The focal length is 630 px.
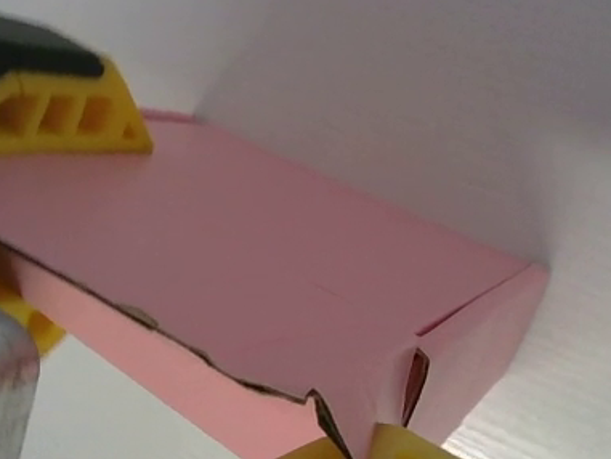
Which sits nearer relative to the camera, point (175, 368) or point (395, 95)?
point (175, 368)

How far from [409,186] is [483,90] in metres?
0.04

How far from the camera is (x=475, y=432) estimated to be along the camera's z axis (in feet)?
0.66

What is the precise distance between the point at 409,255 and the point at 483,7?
0.292 feet

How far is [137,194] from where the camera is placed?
0.15m

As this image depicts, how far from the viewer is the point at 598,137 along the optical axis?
0.18m

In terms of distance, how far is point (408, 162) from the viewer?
20.9cm

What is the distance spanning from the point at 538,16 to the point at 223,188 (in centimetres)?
10.8

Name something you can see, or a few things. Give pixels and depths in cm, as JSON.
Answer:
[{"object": "box", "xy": [233, 249], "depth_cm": 13.1}]

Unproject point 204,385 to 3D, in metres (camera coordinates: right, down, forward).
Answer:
(-0.015, 0.023, 0.093)

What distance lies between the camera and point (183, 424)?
266 mm

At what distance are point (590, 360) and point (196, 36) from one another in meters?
0.19

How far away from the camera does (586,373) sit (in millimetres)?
184

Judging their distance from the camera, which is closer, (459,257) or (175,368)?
(175,368)

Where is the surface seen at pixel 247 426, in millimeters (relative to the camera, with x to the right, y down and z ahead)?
(-8, 28, 91)

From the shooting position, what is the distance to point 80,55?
159 millimetres

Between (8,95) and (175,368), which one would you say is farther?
(8,95)

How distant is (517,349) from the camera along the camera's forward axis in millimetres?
189
